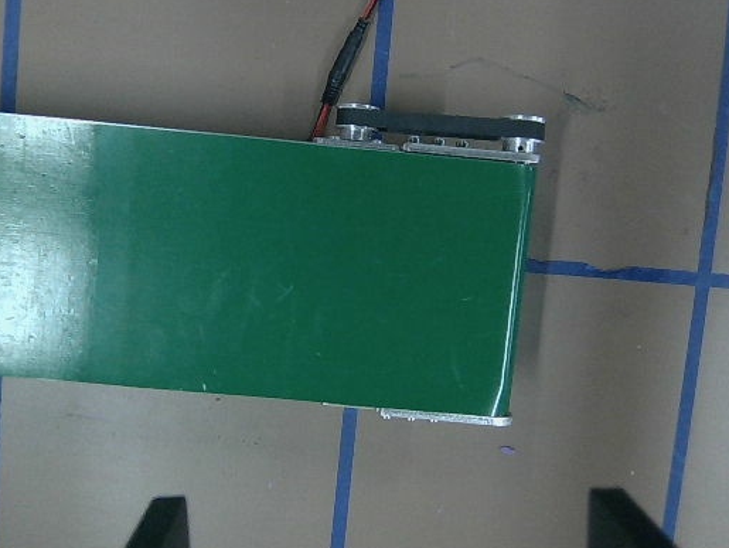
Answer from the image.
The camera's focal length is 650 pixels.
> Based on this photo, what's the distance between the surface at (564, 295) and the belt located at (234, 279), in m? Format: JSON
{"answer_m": 0.230}
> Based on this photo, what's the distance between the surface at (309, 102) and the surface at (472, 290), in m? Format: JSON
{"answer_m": 0.165}
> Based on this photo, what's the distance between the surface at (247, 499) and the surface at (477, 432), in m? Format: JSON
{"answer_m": 0.169}
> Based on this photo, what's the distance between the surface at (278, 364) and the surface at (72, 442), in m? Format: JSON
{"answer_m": 0.172}
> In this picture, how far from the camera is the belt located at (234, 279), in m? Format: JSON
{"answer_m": 0.381}
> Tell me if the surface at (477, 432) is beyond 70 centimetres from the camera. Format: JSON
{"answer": false}
